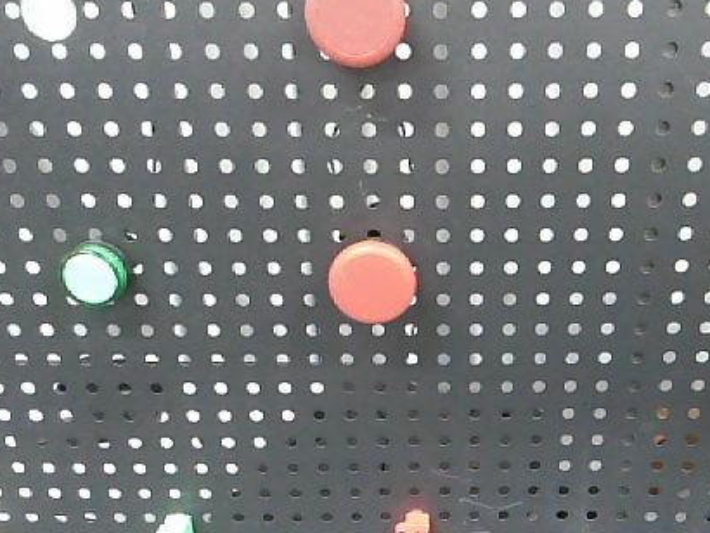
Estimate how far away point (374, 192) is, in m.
0.380
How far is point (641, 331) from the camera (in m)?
0.410
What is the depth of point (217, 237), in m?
0.389
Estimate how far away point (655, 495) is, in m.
0.452
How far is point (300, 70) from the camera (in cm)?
35.8
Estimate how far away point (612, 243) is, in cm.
39.0
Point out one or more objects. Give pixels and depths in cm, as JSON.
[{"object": "green round push button", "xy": [94, 274], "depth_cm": 38.6}, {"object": "black perforated pegboard panel", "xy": [598, 362], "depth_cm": 41.8}]
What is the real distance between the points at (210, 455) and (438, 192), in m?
0.180
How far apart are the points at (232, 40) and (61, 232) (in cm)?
12.1
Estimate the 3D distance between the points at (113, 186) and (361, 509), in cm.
20.1
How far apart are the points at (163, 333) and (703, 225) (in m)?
0.259
